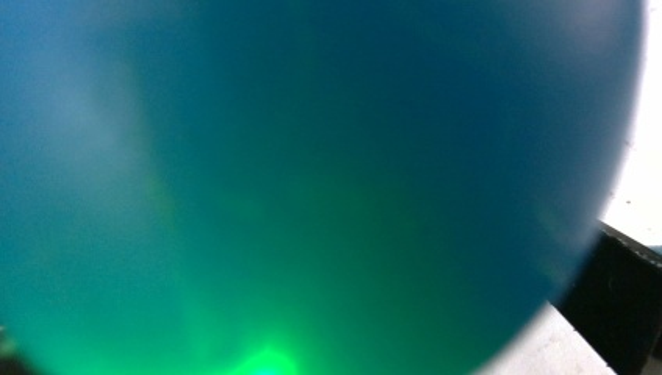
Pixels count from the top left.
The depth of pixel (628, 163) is 0.183 m.
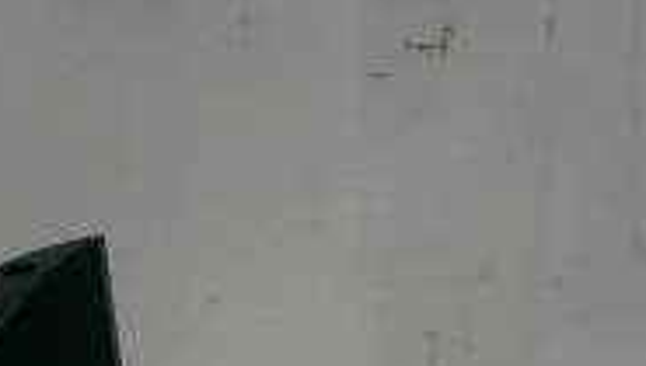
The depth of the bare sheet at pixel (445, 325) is 0.242 m.
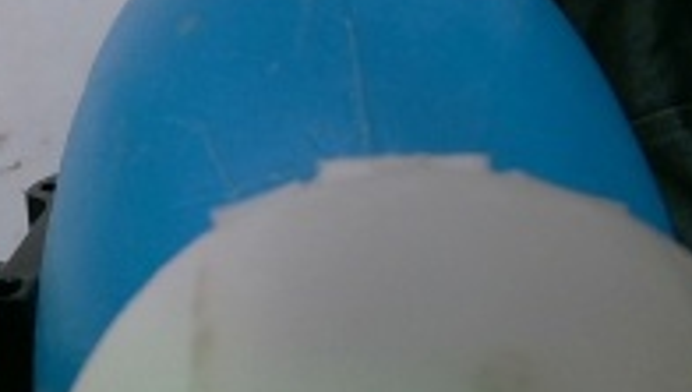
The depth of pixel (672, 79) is 0.364 m.
